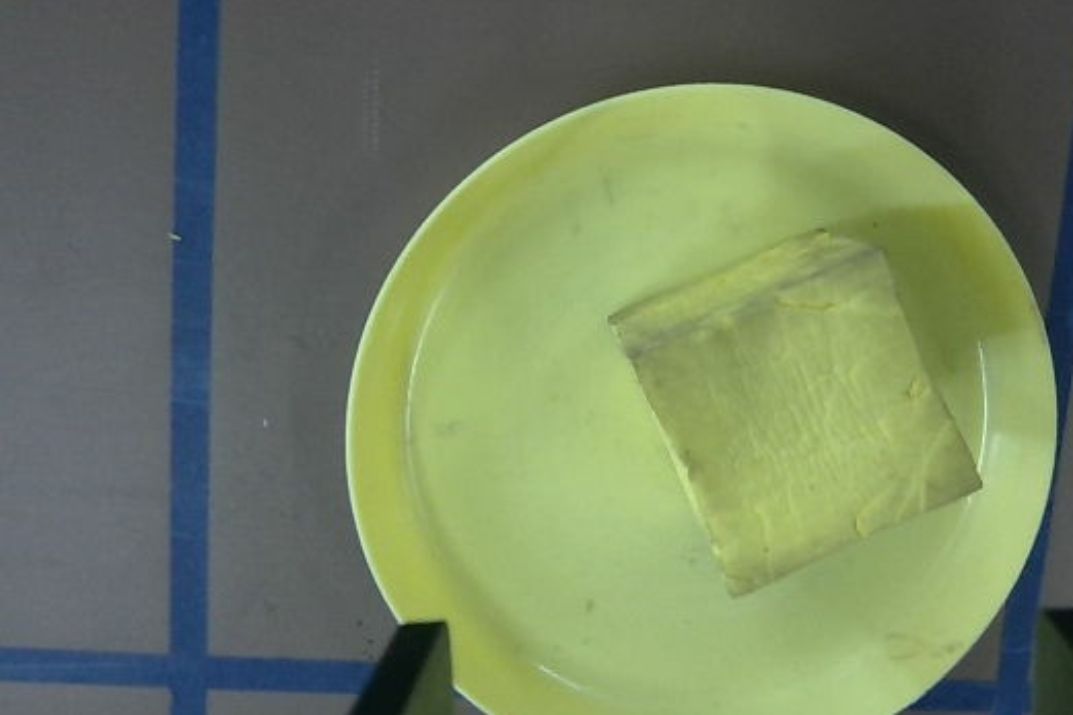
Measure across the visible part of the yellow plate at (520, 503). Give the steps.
Real size ≈ 18.7 cm
Opposite edges: (349, 429), (1053, 429)
Apparent size = 1053 - 349 = 704 px
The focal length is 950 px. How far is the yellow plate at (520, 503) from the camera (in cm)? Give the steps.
Distance = focal length * real size / apparent size = 950 * 18.7 / 704 = 25.2 cm
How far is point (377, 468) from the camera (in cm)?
24.7
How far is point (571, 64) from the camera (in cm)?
24.7
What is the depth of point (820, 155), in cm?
24.7
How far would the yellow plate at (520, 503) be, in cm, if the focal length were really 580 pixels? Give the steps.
Distance = focal length * real size / apparent size = 580 * 18.7 / 704 = 15.4 cm
